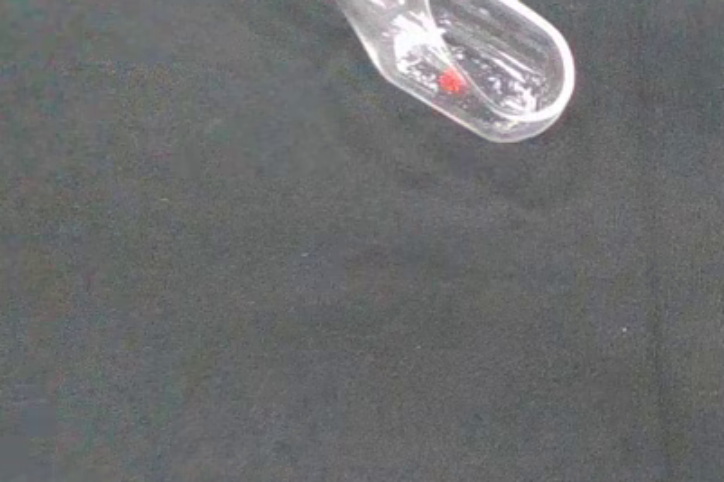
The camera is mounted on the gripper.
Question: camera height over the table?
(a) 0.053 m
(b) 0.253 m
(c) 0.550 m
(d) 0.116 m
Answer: b

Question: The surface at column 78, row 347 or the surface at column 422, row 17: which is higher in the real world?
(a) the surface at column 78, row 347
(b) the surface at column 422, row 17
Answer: b

